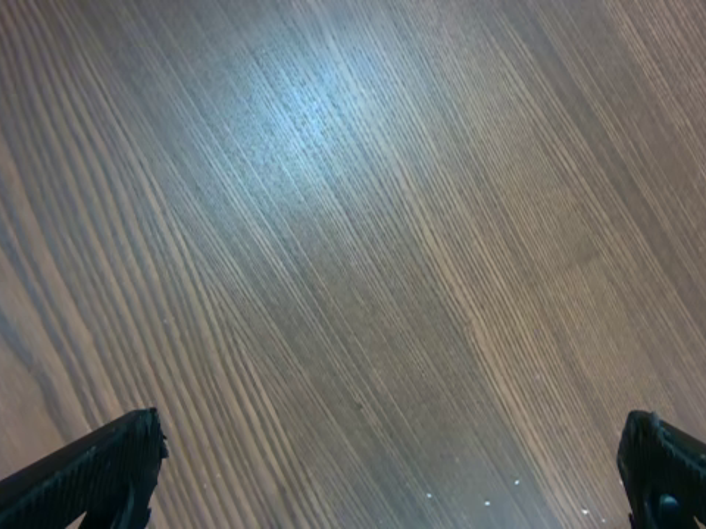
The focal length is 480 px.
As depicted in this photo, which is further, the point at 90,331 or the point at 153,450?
the point at 90,331

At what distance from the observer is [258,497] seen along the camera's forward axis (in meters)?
0.28

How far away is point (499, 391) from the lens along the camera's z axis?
28.9 cm

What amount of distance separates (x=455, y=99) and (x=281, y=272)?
0.15 meters

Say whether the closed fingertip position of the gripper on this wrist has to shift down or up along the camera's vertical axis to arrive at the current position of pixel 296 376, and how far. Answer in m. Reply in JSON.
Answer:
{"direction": "down", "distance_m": 0.033}

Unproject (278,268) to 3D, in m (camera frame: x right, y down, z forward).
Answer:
(-0.044, 0.002, 0.290)

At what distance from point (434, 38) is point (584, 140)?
0.12m

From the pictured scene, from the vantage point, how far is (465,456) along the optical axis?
28.7 cm

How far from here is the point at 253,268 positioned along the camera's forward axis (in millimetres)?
290

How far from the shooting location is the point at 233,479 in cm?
28.5

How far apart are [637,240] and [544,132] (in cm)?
9.2

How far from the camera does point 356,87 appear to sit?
295mm

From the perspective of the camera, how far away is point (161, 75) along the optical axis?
29.4 cm

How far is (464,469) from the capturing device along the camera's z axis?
0.941 feet

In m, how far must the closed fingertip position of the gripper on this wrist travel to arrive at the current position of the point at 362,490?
0.22

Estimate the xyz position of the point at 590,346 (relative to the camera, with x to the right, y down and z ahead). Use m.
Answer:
(0.151, 0.052, 0.291)

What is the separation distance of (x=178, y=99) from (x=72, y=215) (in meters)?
0.09

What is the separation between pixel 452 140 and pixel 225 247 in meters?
0.15

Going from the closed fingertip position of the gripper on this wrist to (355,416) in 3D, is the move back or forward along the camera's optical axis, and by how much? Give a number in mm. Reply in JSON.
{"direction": "forward", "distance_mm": 192}

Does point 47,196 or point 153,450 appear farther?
point 47,196

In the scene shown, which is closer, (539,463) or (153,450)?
(153,450)

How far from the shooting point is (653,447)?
0.08m

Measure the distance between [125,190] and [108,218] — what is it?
0.75 inches

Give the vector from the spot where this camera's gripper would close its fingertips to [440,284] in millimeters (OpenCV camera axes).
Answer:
(47, -22, 196)

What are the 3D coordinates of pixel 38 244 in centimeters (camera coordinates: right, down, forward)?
(-18.0, -1.1, 28.9)
